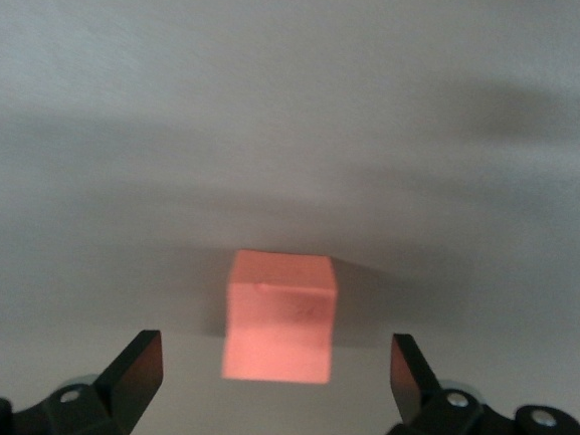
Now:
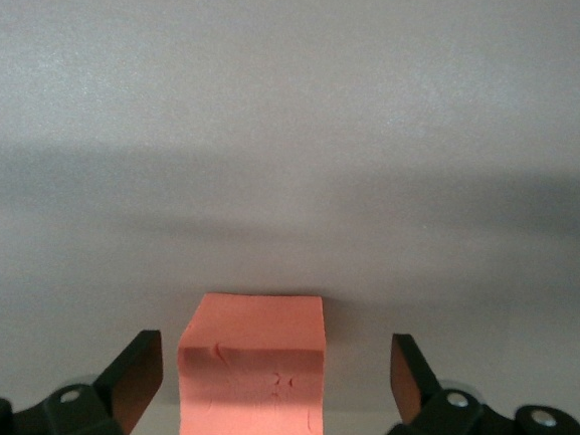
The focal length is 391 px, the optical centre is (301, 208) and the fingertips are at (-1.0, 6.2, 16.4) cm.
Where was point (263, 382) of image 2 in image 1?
[288, 312]
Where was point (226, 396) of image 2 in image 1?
[259, 321]
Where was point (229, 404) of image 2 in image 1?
[261, 327]
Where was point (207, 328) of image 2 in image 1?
[243, 274]
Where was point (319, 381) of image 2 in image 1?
[330, 315]
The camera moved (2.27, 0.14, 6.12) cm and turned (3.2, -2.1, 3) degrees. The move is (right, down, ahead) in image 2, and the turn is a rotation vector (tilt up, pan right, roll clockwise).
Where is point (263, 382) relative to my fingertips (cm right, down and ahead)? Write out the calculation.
In image 1: (288, 312)
Lens distortion: small
With the camera's turn undone = (288, 312) rotated by (-3.2, 2.1, -3) degrees = (308, 336)
Parallax in y = 336 − 382 = -46 px
Pixels from centre = 336 − 208 = 128 px
Depth = (focal length × move down − pixels from centre × move ahead) / parallax = (391 × 0.14 − 128 × 6.12) / (-46) = (54.74 − 783.36) / (-46) = -728.62 / (-46) = 15.8 cm
Right of the camera = (x − centre x) × depth / focal length = (263 − 301) × 15.8 / 391 = -1.5 cm
Down from the camera = (y − centre y) × depth / focal length = (382 − 208) × 15.8 / 391 = 7.0 cm
Offset = (right, down, depth) − fingertips = (-1.5, 7.0, 15.8) − (-1.0, 6.2, 16.4) = (-0.5, 0.8, -0.6) cm
Between the fingers? yes
